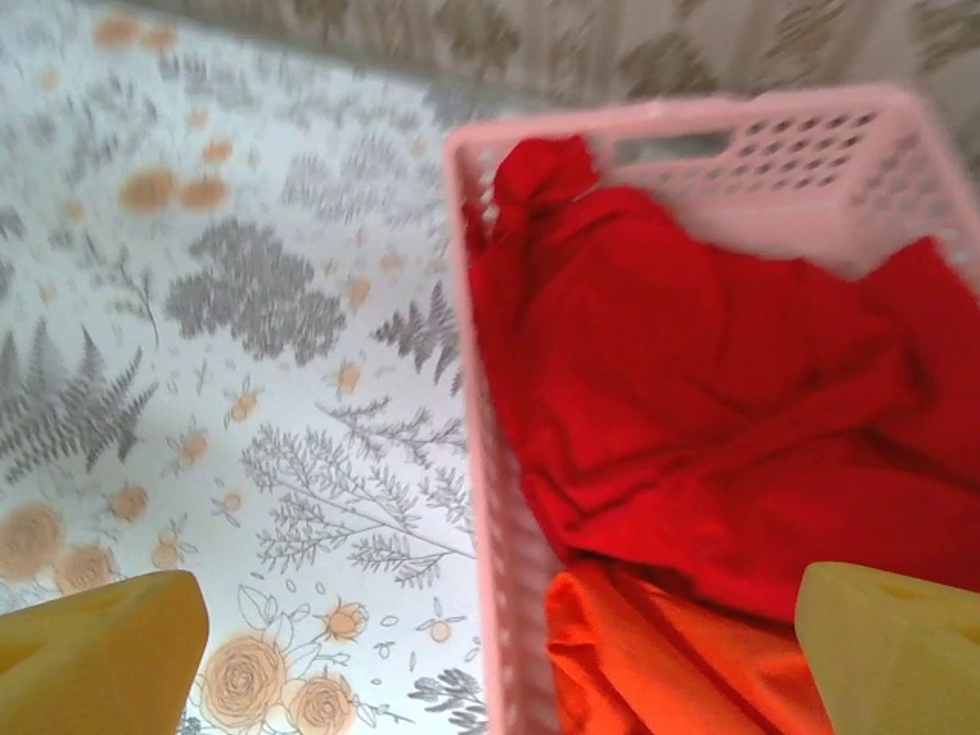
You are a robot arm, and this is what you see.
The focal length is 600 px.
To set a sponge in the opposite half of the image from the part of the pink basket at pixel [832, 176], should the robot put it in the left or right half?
left
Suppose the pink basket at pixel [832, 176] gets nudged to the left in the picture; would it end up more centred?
yes
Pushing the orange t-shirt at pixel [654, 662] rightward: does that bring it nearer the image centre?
no
